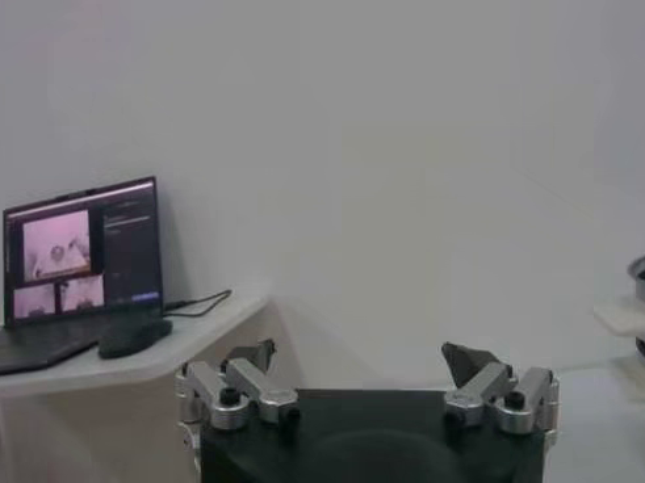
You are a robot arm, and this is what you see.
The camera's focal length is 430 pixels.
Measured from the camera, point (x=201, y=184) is 0.832m away.
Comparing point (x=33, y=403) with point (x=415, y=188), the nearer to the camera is point (x=415, y=188).
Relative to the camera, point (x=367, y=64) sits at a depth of 0.738m.
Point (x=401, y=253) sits 0.749m from the camera.
